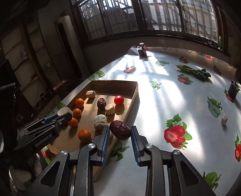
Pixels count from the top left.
1. I'm curious how long the red date at (120, 132) is.
0.031 metres
2. How wide is the red date at (120, 132) where the fingers would close on it?
0.021 metres
3. How far off is the red date at (120, 132) from whoever took this picture?
0.112 metres
